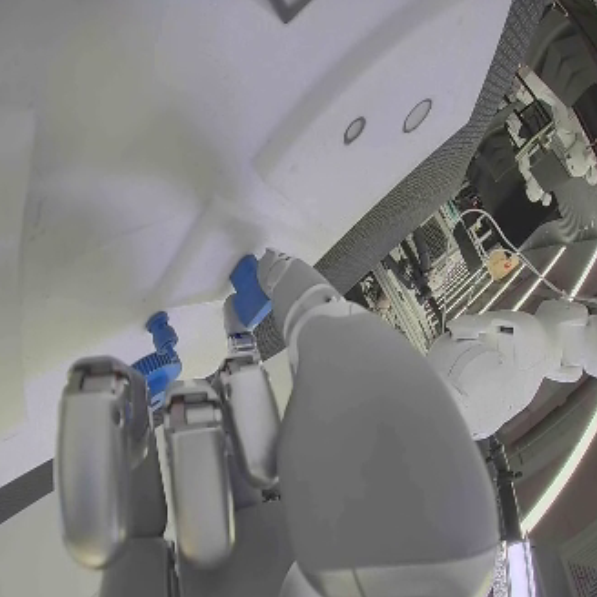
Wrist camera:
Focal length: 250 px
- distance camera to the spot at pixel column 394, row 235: 0.445 m
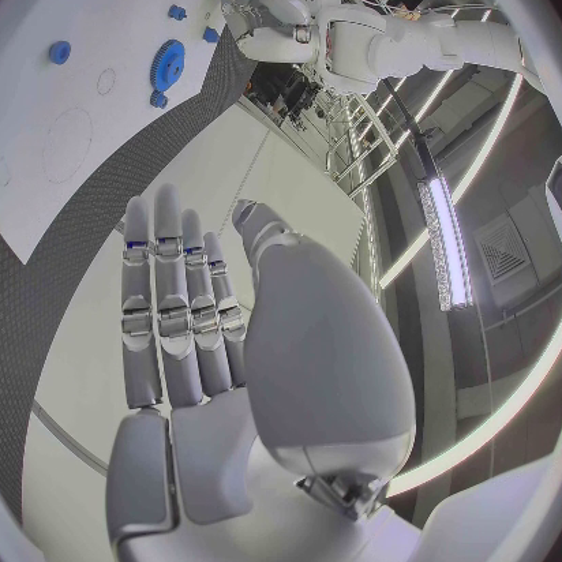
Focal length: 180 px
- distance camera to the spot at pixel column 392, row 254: 2.331 m
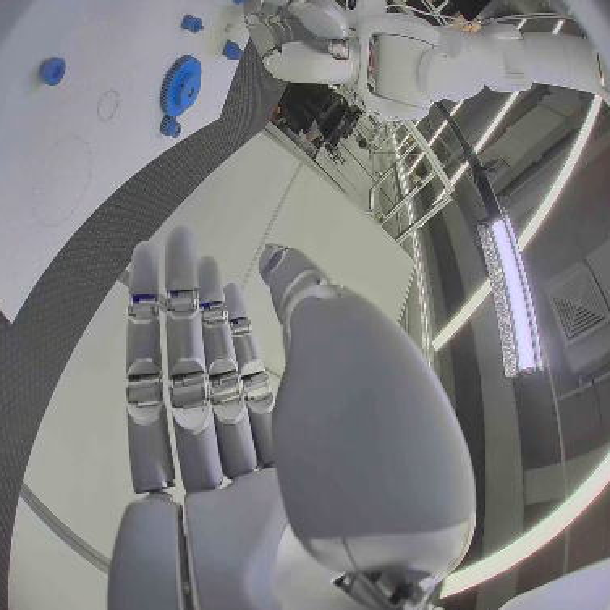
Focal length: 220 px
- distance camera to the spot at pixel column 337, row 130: 1.764 m
